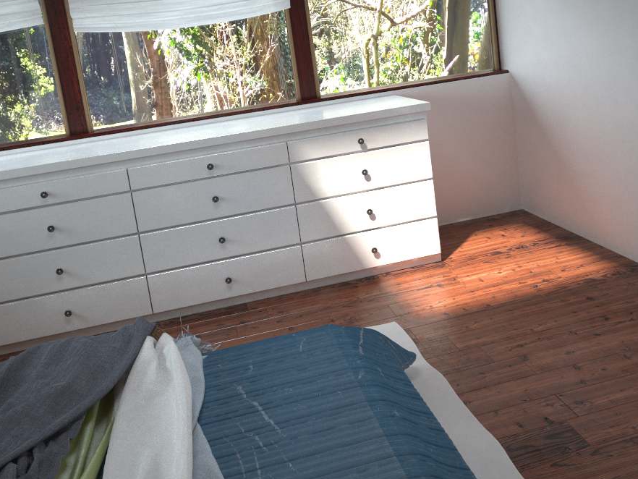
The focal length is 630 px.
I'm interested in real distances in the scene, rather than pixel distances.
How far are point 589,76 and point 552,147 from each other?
583 millimetres

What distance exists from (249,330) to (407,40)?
2.02 m

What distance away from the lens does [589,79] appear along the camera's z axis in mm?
3146

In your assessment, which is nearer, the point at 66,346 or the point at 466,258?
the point at 66,346

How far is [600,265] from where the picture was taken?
3.19m

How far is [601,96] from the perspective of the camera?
3.09 m

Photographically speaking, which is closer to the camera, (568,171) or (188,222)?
(188,222)

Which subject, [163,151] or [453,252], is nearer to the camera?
[163,151]

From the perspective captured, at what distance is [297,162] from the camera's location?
3184mm

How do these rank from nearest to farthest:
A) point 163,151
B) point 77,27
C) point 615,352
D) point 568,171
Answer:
point 615,352
point 163,151
point 77,27
point 568,171

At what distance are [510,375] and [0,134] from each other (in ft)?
9.54

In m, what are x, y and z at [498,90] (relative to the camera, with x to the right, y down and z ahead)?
(1.15, -0.94, 3.91)

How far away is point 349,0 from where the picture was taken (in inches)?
145

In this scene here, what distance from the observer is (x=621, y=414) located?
6.97 ft

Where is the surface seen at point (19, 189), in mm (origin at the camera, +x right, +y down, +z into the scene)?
(-1380, -232, 2922)

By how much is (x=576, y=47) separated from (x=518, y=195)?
120 centimetres

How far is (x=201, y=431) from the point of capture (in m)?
1.79

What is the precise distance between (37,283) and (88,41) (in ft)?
4.47

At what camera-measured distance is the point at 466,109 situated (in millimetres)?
3900

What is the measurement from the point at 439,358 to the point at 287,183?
1138 mm

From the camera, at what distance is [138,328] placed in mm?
2169

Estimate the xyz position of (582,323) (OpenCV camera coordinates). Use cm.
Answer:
(108, 34, 269)

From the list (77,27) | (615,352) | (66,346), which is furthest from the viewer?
(77,27)
